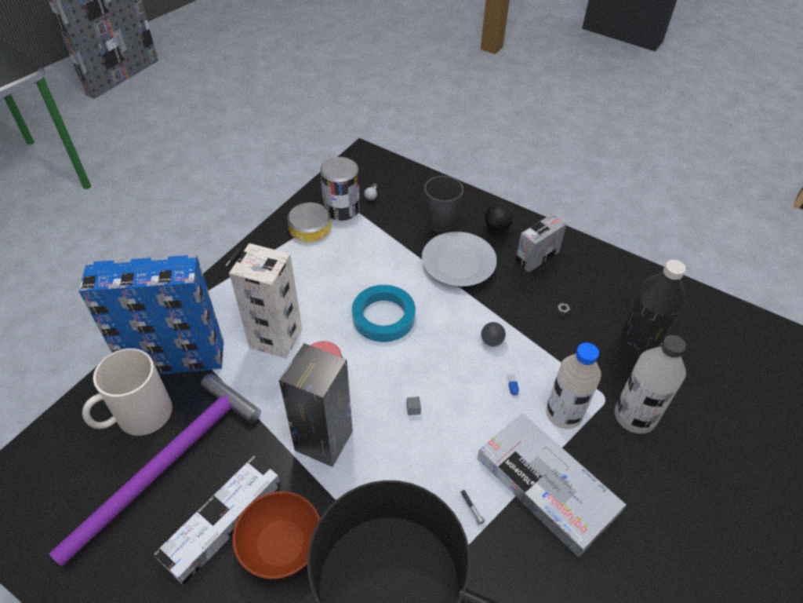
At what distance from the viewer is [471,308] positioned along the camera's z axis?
122.9cm

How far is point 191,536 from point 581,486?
55.3 cm

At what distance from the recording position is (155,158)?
8.213 ft

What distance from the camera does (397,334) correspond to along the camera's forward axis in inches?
45.98

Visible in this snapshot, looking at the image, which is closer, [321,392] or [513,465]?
[321,392]

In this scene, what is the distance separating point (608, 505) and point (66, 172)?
2251mm

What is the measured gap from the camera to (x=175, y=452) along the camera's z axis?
1012mm

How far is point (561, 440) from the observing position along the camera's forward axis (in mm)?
1059

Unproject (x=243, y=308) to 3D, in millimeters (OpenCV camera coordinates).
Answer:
(-253, 12, 1078)

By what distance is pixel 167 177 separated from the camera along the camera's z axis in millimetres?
2436

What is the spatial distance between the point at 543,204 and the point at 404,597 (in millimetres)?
1719

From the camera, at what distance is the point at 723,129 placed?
267.6 centimetres

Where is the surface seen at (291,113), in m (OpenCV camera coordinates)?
(-0.442, -0.753, 2.698)

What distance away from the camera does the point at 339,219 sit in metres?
1.36

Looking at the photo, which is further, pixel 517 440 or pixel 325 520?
pixel 517 440

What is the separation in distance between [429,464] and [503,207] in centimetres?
54.7
